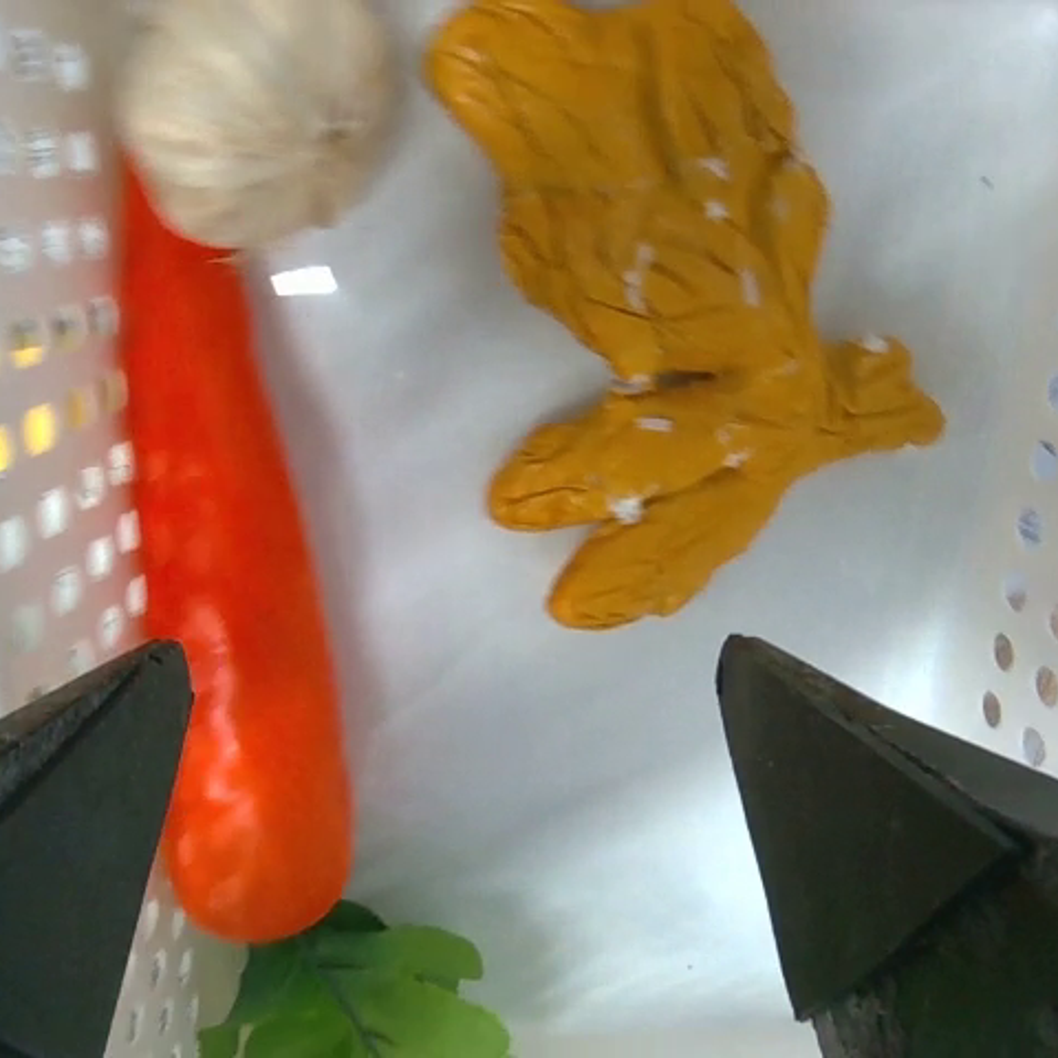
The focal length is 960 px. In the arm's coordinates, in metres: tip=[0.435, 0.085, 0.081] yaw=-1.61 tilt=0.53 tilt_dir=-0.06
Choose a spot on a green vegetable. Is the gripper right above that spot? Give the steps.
Green vegetable: pixel (353, 986)
Where the gripper would land: (449, 504)
Gap right in the image: about -0.024 m
Gap up in the image: about -0.107 m
Image right, in the arm's axes = (cos(yaw), sin(yaw)) = (cos(-1.61), sin(-1.61)) = (-0.039, -0.999)
Image up, in the arm's axes = (-sin(yaw), cos(yaw)) = (0.999, -0.039)
Move = gap right * image right + gap up * image up = -0.024 * (-0.039, -0.999) + (-0.107) * (0.999, -0.039) = (-0.106, 0.028) m
New position = tip + move = (0.435, 0.085) + (-0.106, 0.028) = (0.329, 0.113) m
Distance to move = sqrt((-0.106)^2 + 0.028^2) = 0.110 m
Lined up (within 0.02 m)? 0.110 >= 0.02, so no
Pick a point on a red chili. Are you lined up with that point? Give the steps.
Red chili: pixel (256, 836)
Where the gripper would land: (449, 504)
Gap right in the image: about -0.041 m
Gap up in the image: about -0.058 m
Image right, in the arm's axes = (cos(yaw), sin(yaw)) = (cos(-1.61), sin(-1.61)) = (-0.039, -0.999)
Image up, in the arm's axes = (-sin(yaw), cos(yaw)) = (0.999, -0.039)
Move = gap right * image right + gap up * image up = -0.041 * (-0.039, -0.999) + (-0.058) * (0.999, -0.039) = (-0.056, 0.043) m
New position = tip + move = (0.435, 0.085) + (-0.056, 0.043) = (0.379, 0.128) m
Distance to move = sqrt((-0.056)^2 + 0.043^2) = 0.071 m
Lined up (within 0.02 m)? 0.071 >= 0.02, so no
